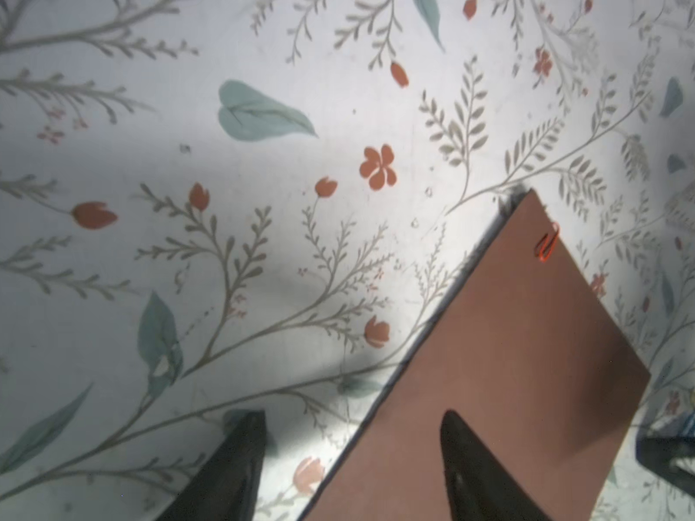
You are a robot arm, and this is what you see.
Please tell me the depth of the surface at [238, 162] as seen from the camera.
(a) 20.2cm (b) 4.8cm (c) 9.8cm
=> c
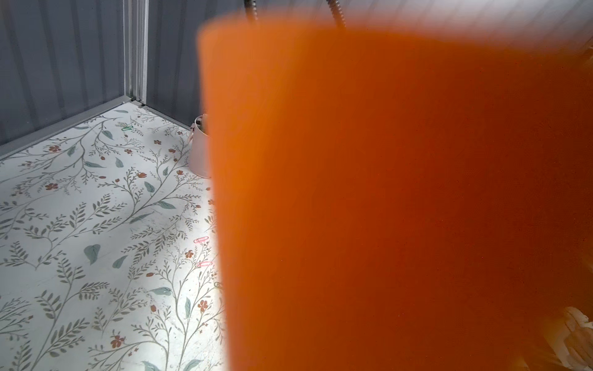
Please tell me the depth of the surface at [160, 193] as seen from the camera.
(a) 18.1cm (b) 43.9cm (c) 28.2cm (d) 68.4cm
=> b
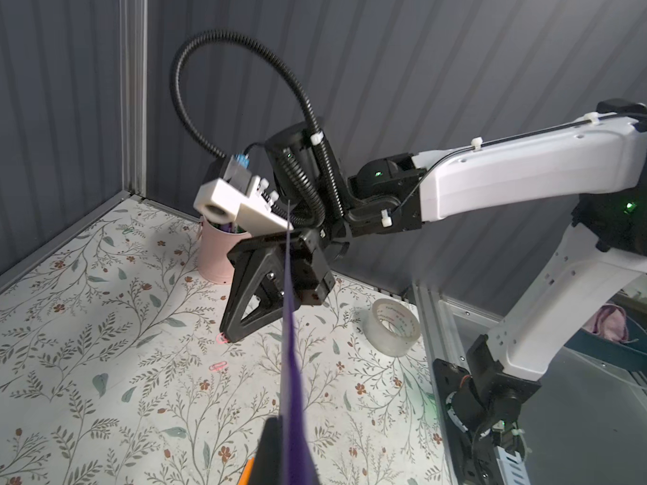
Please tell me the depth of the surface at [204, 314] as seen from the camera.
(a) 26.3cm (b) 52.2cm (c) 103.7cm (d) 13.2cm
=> b
